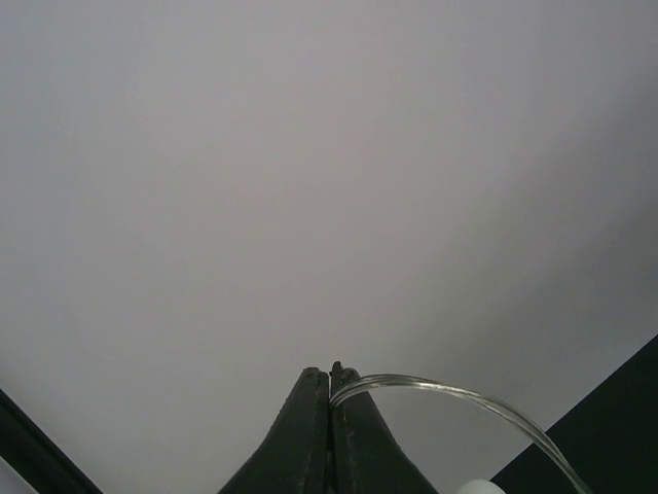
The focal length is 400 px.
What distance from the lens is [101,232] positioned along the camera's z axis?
1.518ft

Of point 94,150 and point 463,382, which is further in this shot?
point 463,382

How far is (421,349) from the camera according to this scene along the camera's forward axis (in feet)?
1.873

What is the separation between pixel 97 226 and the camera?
46.1cm

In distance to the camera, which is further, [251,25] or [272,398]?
[272,398]

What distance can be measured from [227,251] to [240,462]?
0.281 meters

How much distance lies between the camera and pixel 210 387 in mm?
510

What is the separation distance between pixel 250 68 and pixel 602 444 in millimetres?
696

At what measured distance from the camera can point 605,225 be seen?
24.39 inches

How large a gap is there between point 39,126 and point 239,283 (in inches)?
10.99

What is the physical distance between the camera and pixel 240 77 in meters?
0.472

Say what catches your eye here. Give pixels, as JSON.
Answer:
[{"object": "clear bead strand", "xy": [451, 390]}]

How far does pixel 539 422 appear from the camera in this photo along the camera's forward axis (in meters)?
0.632

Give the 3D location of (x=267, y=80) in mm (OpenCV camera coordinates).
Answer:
(-74, -202, 480)

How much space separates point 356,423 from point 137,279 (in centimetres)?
47.4

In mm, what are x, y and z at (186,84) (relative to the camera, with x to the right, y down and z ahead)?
(-165, -190, 461)

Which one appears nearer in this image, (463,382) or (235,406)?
(235,406)

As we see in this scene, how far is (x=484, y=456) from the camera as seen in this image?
2.012 feet
